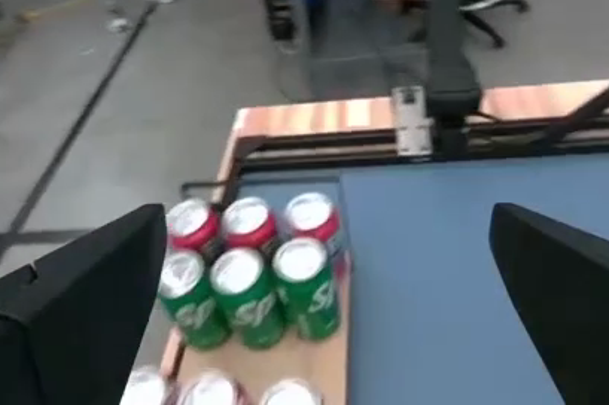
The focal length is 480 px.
If the photo were rotated 90 degrees clockwise, which would be further left: the red Coca-Cola can at (311, 213) or the green can at (241, 279)?

The green can.

With scissors working down from the picture's top, which of the green can at (241, 279) or the red Coca-Cola can at (311, 213) do they reach first?

The red Coca-Cola can.

